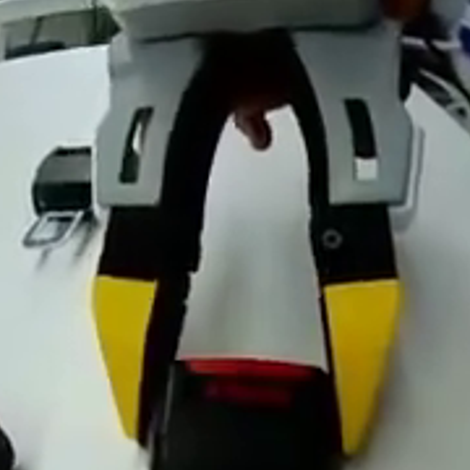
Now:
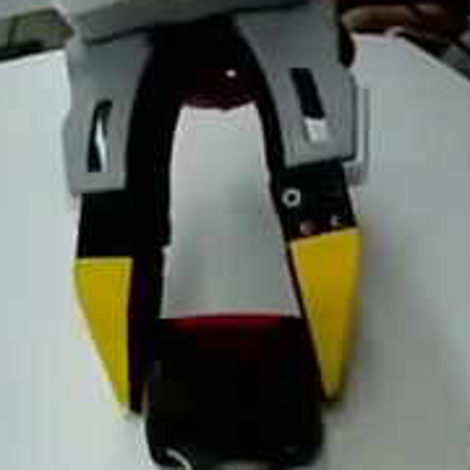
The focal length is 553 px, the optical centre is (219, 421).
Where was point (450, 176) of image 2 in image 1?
hidden
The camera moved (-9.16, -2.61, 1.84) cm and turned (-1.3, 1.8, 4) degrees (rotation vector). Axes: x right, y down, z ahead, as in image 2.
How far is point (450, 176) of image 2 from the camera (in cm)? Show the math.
Match in image 1: hidden, so can't triangulate
Depth ≈ 27.8 cm
